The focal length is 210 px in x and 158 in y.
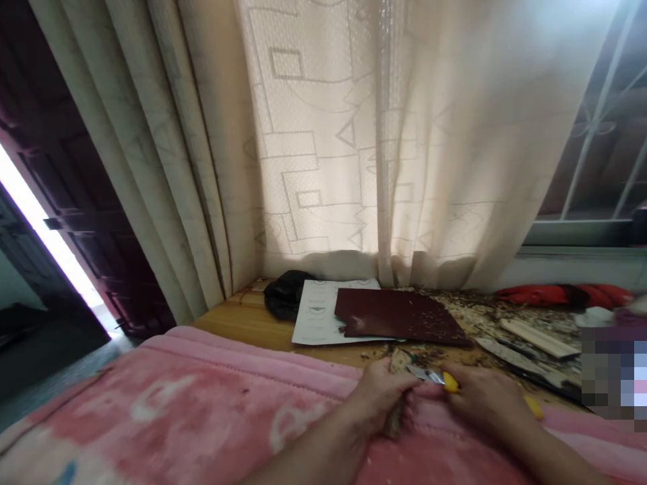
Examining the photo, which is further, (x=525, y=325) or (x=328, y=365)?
(x=525, y=325)

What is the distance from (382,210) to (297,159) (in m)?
0.266

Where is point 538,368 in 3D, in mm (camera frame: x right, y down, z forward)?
(345, 269, 351)

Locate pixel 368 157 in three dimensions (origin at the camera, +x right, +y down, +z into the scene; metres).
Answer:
(0.110, -0.279, 0.524)

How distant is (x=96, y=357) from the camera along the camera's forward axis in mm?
1306

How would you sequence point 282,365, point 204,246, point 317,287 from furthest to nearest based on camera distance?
1. point 317,287
2. point 204,246
3. point 282,365

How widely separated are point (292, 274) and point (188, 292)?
33.2 cm

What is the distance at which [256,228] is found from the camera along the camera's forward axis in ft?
2.266

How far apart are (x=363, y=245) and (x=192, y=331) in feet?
1.695

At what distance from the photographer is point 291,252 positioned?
0.669 metres

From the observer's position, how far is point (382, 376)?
0.913ft

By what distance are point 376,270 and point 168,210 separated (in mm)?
620

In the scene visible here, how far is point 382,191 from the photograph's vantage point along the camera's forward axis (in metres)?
0.470

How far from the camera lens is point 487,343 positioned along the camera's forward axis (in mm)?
411

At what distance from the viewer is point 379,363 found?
0.307 meters

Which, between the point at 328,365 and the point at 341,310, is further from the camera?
the point at 341,310

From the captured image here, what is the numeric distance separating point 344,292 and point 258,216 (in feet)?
1.350

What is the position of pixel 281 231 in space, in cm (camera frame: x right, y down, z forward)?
(-12.3, -4.4, 61.7)

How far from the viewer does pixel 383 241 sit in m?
0.551

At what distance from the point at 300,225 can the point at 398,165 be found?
1.040 ft

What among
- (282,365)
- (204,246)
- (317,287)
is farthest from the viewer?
(317,287)

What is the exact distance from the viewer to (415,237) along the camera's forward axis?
558 millimetres

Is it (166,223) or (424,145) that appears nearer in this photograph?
(424,145)
